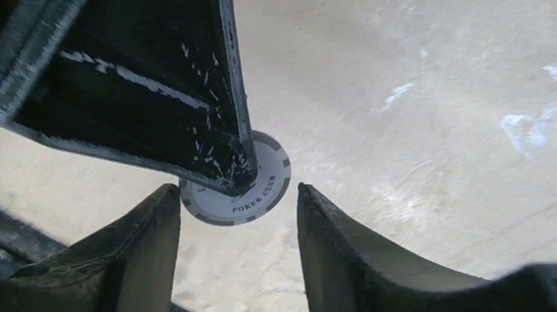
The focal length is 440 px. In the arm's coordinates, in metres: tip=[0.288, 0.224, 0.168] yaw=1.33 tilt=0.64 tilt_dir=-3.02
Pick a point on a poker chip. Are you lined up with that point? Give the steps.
Poker chip: at (248, 198)
Going straight down, the gripper lands at: (298, 112)
Gap right in the image ≈ 0.003 m
Gap up in the image ≈ -0.001 m
Image right, in the arm's axes = (cos(yaw), sin(yaw)) = (cos(1.33), sin(1.33)) = (0.238, 0.971)
Image up, in the arm's axes = (-sin(yaw), cos(yaw)) = (-0.971, 0.238)
Move = gap right · image right + gap up · image up = 0.003 · (0.238, 0.971) + (-0.001) · (-0.971, 0.238) = (0.002, 0.003) m
Goal = tip + move = (0.288, 0.224) + (0.002, 0.003) = (0.290, 0.227) m
Length of the move = √(0.002² + 0.003²) = 0.004 m
Lined up (within 0.02 m)? 0.004 < 0.02, so yes
